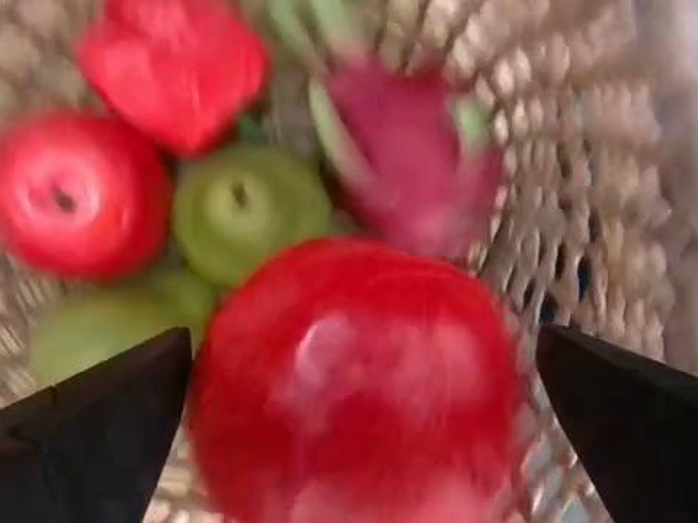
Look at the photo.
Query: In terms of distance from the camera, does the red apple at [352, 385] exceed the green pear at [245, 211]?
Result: No.
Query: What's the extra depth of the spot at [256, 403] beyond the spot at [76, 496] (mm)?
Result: Approx. 25 millimeters.
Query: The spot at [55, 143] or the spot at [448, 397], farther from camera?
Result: The spot at [55, 143].
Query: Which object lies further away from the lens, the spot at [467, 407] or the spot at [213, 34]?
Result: The spot at [213, 34].
